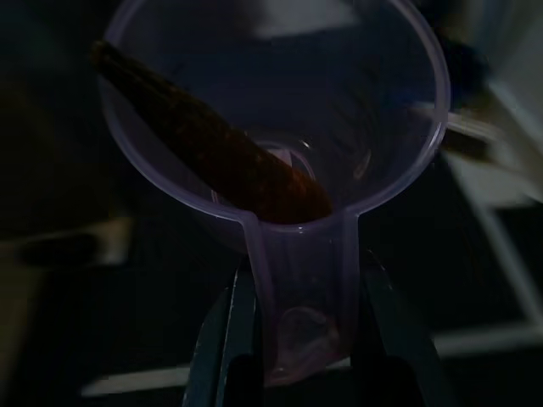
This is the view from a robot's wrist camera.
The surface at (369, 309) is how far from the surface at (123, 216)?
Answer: roughly 36.0 in
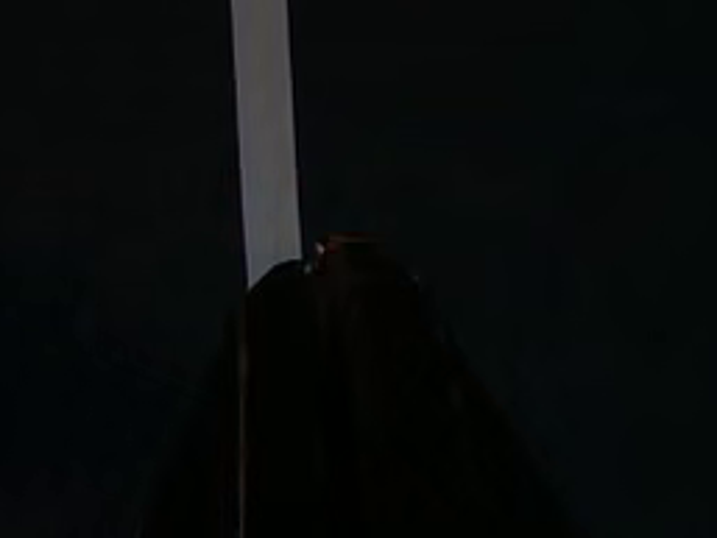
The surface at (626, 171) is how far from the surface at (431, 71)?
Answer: roughly 5.2 in
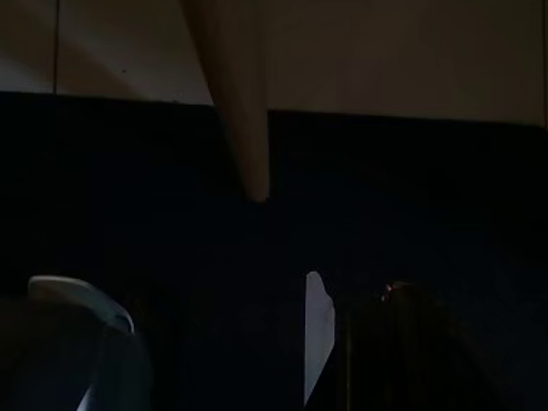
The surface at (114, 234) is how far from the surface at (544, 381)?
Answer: roughly 19.3 in
